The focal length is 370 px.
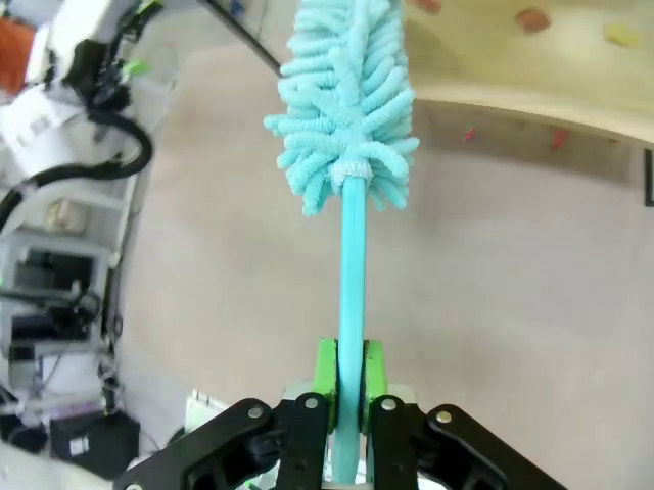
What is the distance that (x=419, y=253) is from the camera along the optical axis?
43.4cm

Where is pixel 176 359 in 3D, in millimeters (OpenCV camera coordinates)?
(-263, 192, 638)

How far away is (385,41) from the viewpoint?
0.470 ft

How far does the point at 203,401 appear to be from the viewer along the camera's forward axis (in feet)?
1.971

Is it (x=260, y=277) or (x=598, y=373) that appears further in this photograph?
(x=260, y=277)

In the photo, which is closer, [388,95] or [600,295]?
[388,95]

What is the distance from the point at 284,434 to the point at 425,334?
1.190 feet

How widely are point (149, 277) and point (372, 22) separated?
2.209 feet

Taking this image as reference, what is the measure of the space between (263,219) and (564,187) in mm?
411

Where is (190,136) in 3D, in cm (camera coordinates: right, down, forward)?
(-24.2, -22.6, 65.4)

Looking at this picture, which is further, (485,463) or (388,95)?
(388,95)

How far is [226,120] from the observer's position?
608 mm

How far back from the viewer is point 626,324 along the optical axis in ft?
0.994

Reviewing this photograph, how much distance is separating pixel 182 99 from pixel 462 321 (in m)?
0.649

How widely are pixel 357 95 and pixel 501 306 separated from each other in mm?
330

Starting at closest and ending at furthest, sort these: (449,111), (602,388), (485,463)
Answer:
(485,463)
(602,388)
(449,111)

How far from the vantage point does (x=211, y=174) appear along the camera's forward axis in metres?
0.615

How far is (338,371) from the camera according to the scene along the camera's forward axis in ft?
0.420

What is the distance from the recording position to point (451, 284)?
0.413m

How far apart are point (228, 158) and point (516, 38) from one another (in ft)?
1.554

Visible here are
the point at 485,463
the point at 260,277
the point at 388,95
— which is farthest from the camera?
the point at 260,277

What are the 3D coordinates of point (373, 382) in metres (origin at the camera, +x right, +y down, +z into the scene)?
(0.018, 0.041, 0.115)

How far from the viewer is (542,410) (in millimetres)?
346
